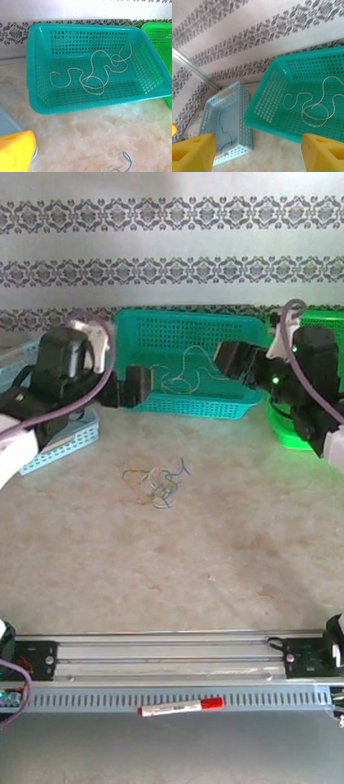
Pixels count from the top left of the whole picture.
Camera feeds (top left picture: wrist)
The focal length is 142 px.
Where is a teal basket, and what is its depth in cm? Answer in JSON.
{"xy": [35, 64], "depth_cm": 31.6}
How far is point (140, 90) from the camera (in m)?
0.463
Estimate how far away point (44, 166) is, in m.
0.304
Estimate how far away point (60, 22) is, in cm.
40.8
